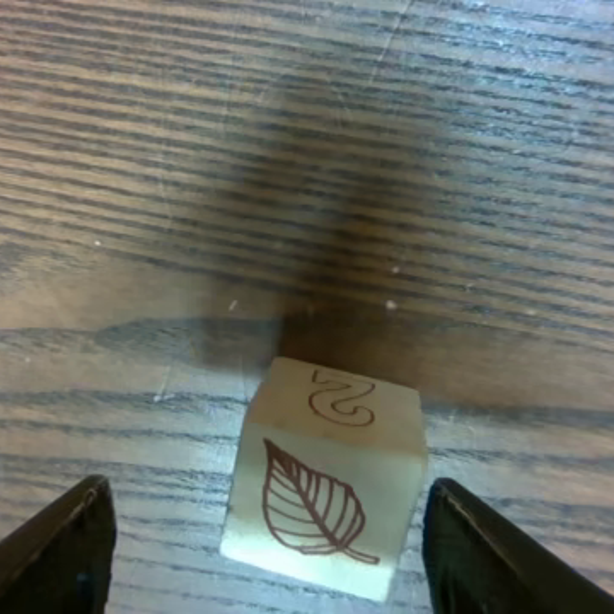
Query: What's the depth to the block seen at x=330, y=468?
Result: The block seen at x=330, y=468 sits about 9.0 centimetres away.
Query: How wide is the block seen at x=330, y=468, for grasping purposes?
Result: Probably around 3.0 centimetres.
